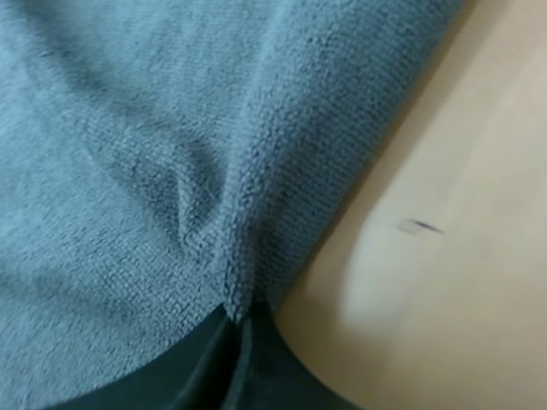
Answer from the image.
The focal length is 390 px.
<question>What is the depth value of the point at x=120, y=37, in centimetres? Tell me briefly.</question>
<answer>I'd say 19.0 centimeters.</answer>
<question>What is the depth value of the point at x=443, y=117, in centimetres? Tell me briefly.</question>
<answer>I'd say 10.9 centimeters.</answer>
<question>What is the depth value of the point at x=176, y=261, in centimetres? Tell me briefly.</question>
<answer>I'd say 14.0 centimeters.</answer>
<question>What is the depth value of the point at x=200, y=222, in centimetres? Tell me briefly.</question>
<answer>I'd say 13.5 centimeters.</answer>
